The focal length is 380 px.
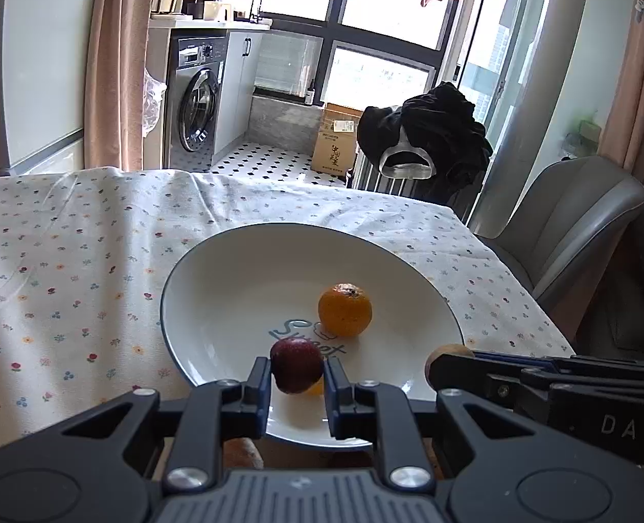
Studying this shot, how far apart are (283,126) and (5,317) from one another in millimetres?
2799

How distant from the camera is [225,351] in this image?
0.242 meters

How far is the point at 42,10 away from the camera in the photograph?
23.06 inches

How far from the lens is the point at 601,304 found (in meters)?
1.095

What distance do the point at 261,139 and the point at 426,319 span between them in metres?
2.801

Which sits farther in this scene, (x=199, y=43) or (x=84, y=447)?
(x=199, y=43)

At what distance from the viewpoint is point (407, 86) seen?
8.513 ft

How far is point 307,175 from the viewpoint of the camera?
8.083 feet

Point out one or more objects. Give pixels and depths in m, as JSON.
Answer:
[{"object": "dark red plum", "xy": [297, 363], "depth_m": 0.134}, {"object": "floral-clothed table", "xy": [23, 293], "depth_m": 0.235}, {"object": "white plate", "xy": [222, 288], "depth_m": 0.275}]

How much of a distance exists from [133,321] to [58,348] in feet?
0.195

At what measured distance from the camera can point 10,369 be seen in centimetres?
17.1

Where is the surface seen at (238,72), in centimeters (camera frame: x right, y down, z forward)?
(-51.6, -121.5, 217.4)

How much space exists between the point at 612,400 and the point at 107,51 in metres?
1.267

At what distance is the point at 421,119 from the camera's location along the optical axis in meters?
1.138

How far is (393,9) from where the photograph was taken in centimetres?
223.2

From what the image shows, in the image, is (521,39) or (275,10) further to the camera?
(275,10)

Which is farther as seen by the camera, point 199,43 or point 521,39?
point 199,43

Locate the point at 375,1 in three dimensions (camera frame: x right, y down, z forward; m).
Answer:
(0.405, -1.841, 2.218)
